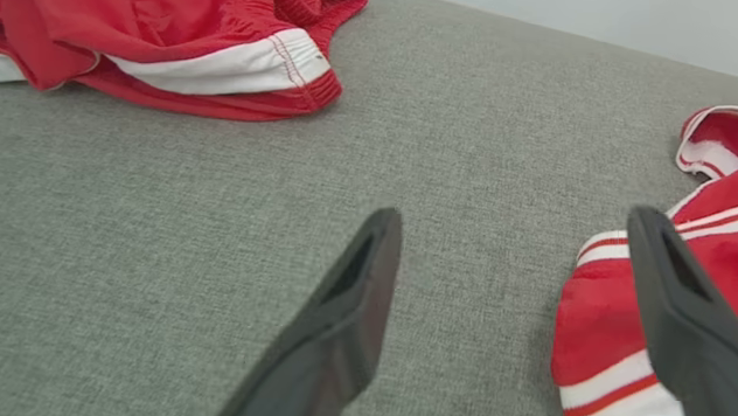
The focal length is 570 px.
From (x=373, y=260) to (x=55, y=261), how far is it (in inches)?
6.05

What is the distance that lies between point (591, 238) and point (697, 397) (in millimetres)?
142

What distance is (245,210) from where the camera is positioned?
0.22 meters

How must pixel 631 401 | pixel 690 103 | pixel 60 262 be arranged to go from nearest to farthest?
pixel 631 401, pixel 60 262, pixel 690 103

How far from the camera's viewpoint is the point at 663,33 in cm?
54.9

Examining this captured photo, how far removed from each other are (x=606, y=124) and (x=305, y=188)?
164 millimetres

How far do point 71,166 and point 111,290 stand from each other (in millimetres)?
65

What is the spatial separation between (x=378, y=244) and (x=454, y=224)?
131mm

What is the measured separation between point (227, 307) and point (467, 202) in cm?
9.8

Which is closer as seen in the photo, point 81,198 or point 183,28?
point 81,198

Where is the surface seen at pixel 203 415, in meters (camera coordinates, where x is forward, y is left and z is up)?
(0.171, 0.045, -0.058)

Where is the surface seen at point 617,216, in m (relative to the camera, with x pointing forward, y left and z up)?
(0.227, -0.106, -0.003)

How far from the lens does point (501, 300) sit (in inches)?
7.69

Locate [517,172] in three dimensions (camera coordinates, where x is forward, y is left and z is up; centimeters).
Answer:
(24.6, -6.6, 1.7)

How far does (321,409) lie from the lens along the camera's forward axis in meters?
0.07

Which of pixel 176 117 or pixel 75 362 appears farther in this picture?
pixel 176 117

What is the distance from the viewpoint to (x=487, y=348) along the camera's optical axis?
183mm

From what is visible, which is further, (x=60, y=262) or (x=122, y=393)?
(x=60, y=262)

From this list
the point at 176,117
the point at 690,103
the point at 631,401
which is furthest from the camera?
the point at 690,103

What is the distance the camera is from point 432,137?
26.2 cm

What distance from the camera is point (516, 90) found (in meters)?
0.30

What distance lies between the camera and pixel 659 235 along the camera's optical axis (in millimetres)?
84

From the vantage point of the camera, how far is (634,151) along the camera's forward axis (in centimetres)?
26.6
